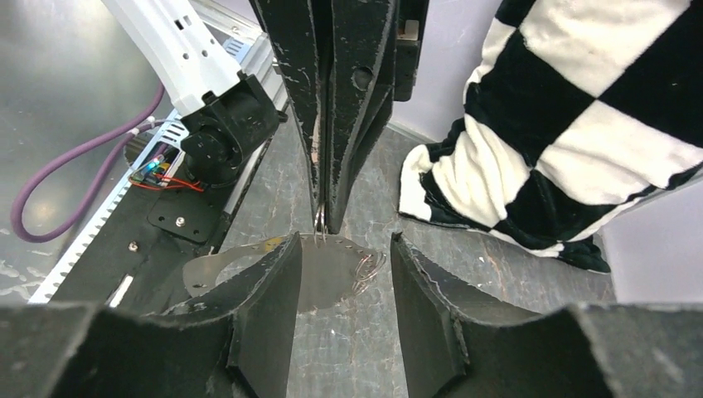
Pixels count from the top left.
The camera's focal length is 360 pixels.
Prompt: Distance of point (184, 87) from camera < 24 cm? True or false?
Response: False

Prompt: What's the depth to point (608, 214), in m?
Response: 0.531 m

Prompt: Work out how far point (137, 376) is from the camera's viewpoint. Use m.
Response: 0.038 m

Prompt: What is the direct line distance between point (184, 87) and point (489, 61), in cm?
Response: 40.8 cm

